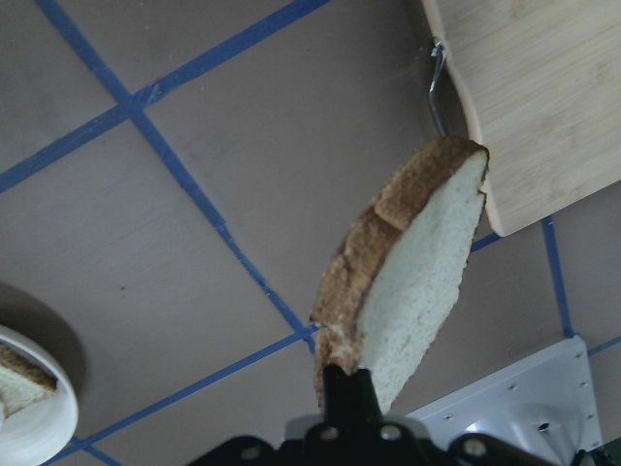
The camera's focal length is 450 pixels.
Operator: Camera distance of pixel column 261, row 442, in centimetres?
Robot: about 10.8 centimetres
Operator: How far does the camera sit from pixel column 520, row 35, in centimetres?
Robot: about 26.3 centimetres
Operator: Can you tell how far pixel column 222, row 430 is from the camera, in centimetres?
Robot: about 46.5 centimetres
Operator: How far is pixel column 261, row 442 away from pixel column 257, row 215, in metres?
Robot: about 0.239 metres
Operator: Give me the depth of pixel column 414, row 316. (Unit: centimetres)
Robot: about 17.4 centimetres
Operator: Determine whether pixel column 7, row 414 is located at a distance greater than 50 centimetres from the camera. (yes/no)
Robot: no
